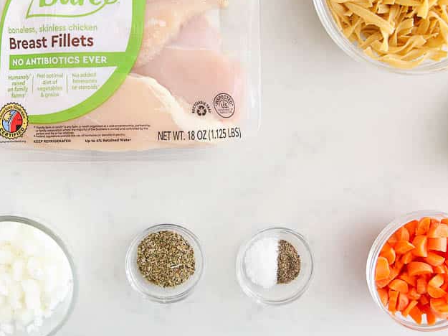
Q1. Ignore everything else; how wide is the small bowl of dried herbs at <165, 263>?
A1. 6.0 centimeters

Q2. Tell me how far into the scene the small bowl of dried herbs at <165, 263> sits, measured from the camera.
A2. About 47.0 centimeters from the camera.

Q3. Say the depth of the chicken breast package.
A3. It's roughly 45.7 centimeters from the lens.

